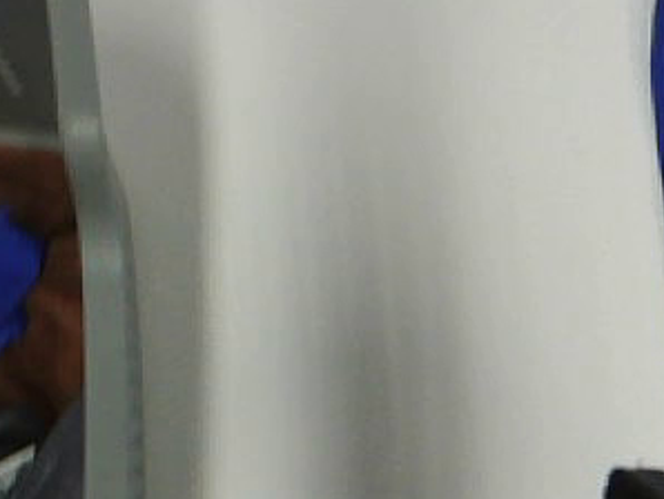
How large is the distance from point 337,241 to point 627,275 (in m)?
0.113

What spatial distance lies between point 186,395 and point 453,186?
13.3cm

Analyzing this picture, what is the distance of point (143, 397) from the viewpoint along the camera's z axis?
0.416 m

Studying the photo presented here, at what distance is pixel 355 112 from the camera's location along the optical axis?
0.443 metres

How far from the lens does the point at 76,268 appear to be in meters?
0.375

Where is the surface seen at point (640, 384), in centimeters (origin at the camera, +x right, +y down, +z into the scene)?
(11.7, 5.1, 42.9)

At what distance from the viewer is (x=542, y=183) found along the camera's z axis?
442mm

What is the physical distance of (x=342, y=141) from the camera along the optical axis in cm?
44.0

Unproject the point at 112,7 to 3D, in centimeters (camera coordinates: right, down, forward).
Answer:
(-9.0, -9.9, 44.5)

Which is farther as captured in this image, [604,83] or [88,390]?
[604,83]

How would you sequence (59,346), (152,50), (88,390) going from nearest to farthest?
(88,390)
(59,346)
(152,50)

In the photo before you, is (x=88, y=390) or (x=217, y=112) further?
(x=217, y=112)

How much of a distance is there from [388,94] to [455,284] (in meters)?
0.081

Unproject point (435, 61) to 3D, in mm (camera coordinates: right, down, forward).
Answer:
(41, -76, 449)

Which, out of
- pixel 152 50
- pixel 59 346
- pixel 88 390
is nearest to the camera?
pixel 88 390

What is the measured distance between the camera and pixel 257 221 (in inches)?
16.99

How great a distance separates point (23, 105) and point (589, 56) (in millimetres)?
226

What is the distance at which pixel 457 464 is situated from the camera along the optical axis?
0.419 metres

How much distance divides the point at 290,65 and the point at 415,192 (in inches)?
2.84

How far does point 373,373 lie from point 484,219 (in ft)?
0.247

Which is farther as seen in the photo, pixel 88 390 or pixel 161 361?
pixel 161 361

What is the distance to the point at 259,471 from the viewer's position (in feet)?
1.357

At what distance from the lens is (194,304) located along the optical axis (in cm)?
42.4
